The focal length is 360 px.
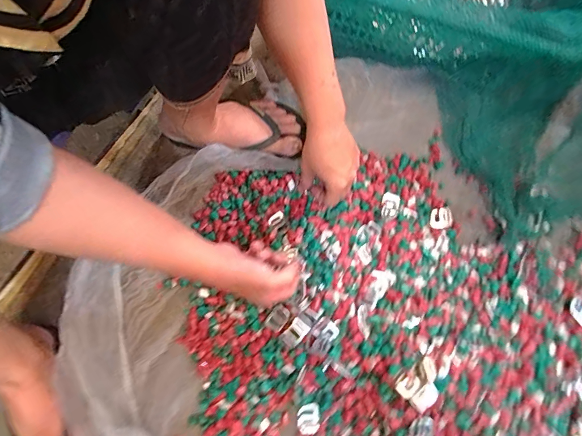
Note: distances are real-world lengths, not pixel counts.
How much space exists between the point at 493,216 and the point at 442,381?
0.278 metres

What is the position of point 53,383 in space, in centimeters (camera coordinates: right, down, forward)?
(-27.8, 19.4, 40.7)

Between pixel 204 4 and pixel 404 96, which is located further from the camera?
pixel 404 96

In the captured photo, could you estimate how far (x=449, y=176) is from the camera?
61.2 centimetres

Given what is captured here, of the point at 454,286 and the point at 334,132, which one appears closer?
the point at 334,132

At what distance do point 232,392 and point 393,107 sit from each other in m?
0.513

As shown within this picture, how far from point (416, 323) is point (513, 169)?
308 millimetres

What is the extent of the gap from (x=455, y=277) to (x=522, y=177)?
20.2 centimetres

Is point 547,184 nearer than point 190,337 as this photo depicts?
No

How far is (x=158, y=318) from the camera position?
0.497 metres

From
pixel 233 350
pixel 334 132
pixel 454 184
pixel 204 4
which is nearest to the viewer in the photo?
pixel 204 4

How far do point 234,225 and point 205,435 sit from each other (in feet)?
0.950

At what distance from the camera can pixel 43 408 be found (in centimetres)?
40.1

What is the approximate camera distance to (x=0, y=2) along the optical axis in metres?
0.169

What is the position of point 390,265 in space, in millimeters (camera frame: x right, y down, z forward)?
(149, 71, 542)

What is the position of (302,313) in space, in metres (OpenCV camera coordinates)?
(0.016, 0.129, 0.486)

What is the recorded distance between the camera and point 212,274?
1.197 feet

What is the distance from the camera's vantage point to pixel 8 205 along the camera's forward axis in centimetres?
23.5

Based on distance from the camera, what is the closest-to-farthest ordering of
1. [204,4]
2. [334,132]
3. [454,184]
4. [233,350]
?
[204,4] < [334,132] < [233,350] < [454,184]

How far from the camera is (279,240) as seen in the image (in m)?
0.503

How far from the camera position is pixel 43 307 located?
519mm

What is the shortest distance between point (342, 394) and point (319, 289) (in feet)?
0.485

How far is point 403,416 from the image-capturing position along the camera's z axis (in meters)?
0.469
